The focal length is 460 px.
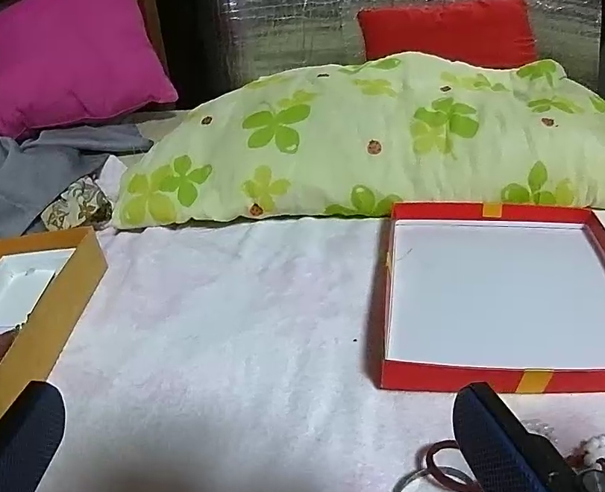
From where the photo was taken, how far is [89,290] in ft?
1.620

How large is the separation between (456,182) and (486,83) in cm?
31.3

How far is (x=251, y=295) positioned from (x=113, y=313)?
15.4cm

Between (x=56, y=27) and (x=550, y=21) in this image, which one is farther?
(x=550, y=21)

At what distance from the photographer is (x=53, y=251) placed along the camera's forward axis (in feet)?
1.708

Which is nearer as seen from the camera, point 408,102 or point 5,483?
point 5,483

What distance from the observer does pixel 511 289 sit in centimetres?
43.1

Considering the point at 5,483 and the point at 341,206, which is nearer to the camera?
the point at 5,483

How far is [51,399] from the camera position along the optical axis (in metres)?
0.093

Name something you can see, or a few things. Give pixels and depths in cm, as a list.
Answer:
- red tray [525,381]: 31.8 cm

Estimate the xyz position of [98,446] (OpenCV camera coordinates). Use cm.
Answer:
(-16.3, 16.3, 32.0)

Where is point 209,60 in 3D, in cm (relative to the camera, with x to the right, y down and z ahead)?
(-23.5, -49.1, 111.9)

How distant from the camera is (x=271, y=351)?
0.402 meters

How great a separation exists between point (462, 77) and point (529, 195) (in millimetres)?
305

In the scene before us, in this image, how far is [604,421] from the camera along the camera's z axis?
28.9 centimetres

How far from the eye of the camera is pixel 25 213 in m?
0.600

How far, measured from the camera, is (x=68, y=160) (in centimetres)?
67.5

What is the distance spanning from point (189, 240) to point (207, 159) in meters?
0.119
